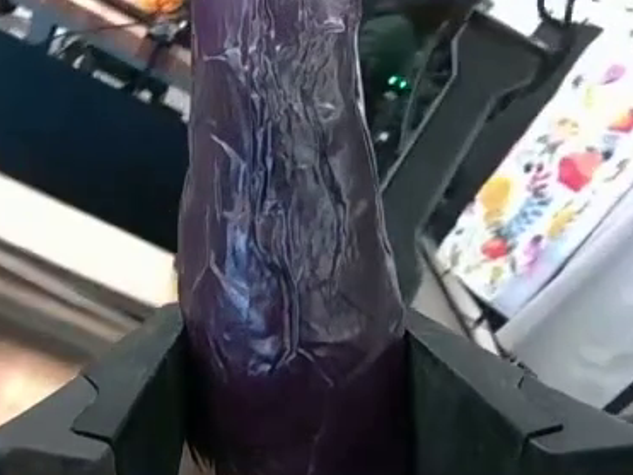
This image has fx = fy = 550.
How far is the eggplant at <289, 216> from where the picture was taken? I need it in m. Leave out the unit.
0.08

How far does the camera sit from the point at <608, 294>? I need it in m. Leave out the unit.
2.69

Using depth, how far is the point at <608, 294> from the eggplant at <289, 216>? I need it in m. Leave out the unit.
2.93

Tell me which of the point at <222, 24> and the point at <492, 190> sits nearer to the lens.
point at <222, 24>

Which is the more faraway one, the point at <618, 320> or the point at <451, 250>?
point at <451, 250>

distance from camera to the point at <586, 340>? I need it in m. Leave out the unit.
2.71

